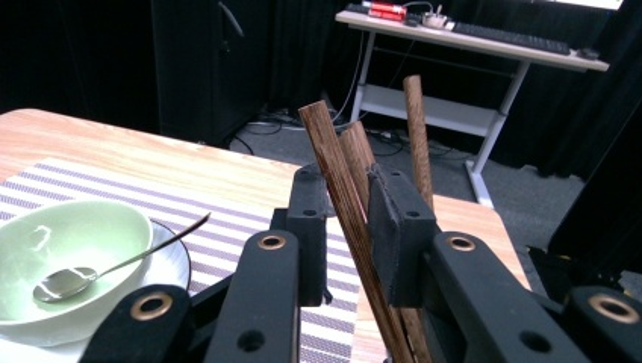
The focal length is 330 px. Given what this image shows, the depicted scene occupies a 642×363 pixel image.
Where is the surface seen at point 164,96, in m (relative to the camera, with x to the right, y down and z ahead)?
(-0.676, -0.372, 1.425)

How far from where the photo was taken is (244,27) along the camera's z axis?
1.575 meters

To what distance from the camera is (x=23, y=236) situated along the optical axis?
265 mm

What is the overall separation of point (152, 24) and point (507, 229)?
5.599 ft

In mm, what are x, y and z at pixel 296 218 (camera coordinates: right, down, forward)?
(-5, 9, 76)

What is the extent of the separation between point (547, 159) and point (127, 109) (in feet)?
7.276

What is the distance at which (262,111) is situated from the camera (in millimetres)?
2143

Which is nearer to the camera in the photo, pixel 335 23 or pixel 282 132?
pixel 335 23

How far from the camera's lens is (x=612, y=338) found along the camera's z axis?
0.049 meters

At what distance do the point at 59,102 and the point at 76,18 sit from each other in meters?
0.338

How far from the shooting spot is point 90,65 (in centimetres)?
127.4

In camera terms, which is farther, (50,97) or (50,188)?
(50,97)

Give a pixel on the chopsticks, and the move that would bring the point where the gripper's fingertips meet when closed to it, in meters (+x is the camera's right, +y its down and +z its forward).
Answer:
[341,177], offset (-0.002, -0.008, -0.013)

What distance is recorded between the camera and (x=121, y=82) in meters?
1.336

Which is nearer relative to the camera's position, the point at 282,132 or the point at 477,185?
the point at 477,185

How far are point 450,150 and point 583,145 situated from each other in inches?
27.48

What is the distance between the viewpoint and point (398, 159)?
1912 mm

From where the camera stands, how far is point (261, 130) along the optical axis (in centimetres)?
200.0
